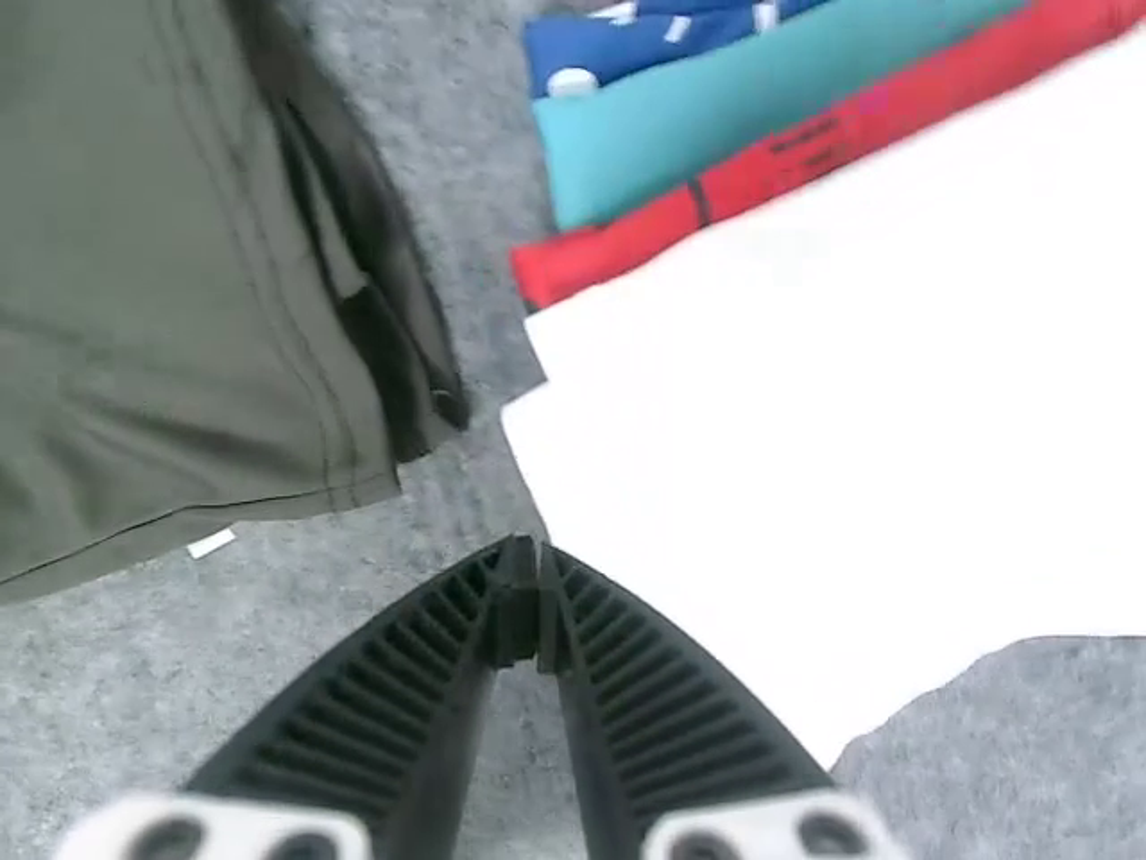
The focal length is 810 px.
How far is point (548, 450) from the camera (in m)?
0.198
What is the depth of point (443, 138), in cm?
22.6
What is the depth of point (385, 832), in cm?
7.7
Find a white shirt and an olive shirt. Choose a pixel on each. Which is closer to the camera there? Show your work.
White shirt: pixel (842, 448), depth: about 18.8 cm
Olive shirt: pixel (163, 267), depth: about 23.3 cm
Comparison: 18.8 < 23.3
Closer to the camera: white shirt
